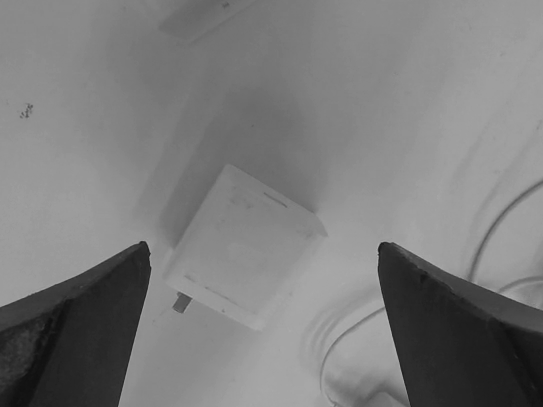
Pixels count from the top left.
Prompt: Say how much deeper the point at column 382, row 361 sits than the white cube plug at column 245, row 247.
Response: about 2.2 in

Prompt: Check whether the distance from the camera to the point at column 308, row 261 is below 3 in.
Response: no

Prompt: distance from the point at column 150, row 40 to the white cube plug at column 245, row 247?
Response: about 3.9 in

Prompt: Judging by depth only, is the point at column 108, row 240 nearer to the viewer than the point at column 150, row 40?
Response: no

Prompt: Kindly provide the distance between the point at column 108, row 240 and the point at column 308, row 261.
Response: about 4.0 in

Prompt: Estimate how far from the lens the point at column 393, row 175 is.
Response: about 7.5 in

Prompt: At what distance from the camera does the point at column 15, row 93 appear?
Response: about 6.8 in

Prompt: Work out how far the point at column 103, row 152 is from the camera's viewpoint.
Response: about 7.2 in

